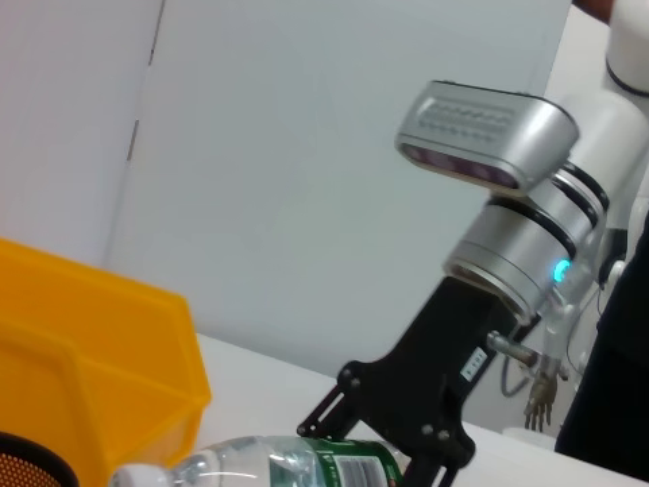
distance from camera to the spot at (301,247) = 0.872 meters
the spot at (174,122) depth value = 0.871 meters
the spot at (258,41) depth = 0.847 meters
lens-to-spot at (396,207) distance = 0.851 meters
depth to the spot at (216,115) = 0.865 meters
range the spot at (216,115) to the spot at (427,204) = 0.241 meters
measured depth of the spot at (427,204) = 0.847 meters
